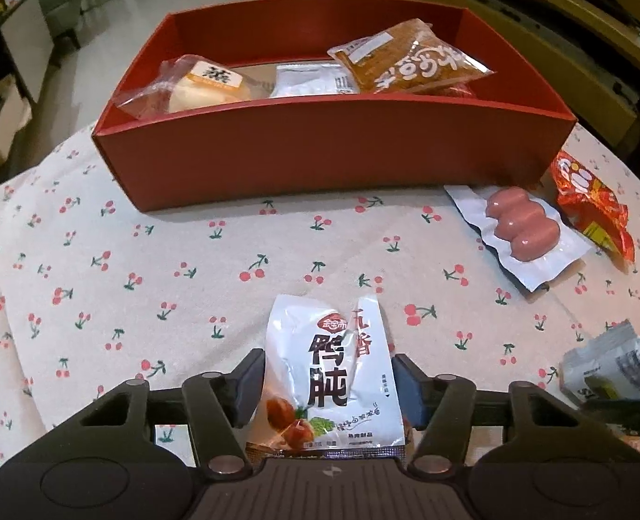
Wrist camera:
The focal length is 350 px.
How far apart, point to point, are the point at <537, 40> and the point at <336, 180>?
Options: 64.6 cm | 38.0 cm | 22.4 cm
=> 38.0 cm
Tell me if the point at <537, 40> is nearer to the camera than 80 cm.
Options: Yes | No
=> Yes
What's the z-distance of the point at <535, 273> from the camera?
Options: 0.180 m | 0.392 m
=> 0.180 m
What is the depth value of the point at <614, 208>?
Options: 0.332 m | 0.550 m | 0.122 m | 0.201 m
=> 0.201 m
